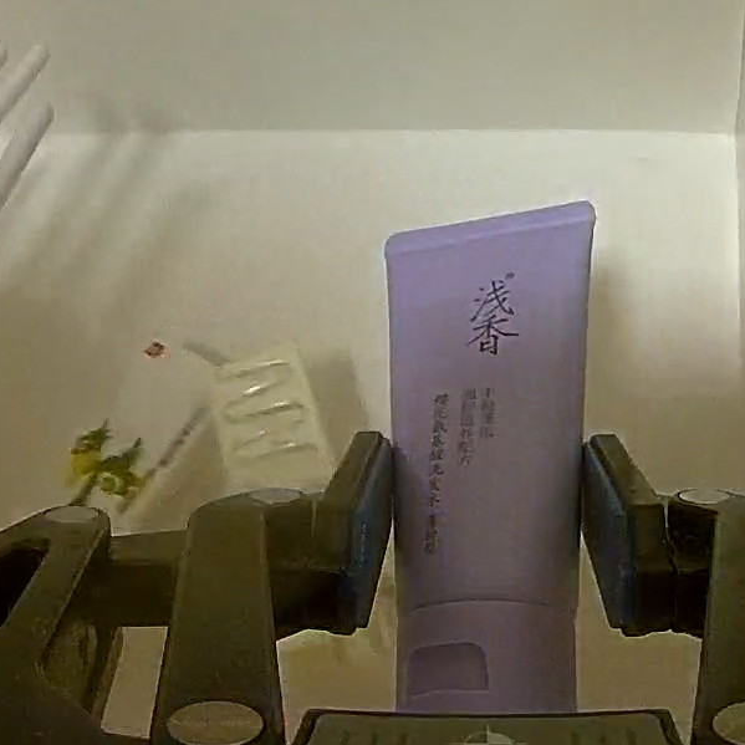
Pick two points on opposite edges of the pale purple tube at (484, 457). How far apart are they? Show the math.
True size ~ 2.6 cm
Edge pixels: (398, 457), (580, 457)
Apparent size = 580 - 398 = 182 px
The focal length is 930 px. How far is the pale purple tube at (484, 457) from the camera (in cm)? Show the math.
Depth = focal length * true size / apparent size = 930 * 2.6 / 182 = 13.3 cm
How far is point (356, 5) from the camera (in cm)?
29.2
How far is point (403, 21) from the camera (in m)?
0.296
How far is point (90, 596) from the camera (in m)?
0.075
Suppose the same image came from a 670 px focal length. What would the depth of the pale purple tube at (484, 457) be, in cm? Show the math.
Depth = focal length * true size / apparent size = 670 * 2.6 / 182 = 9.6 cm
